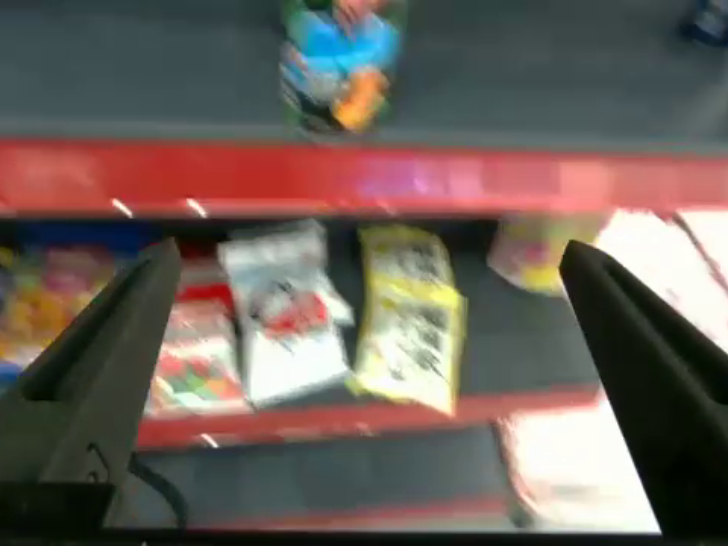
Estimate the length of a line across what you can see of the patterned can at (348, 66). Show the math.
Real span ≈ 6.4 cm
Edge pixels: (279, 66), (390, 66)
Span in pixels = 390 − 279 = 111 px
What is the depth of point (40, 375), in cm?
7.9
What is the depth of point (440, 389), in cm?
64.3
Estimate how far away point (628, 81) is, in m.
0.393
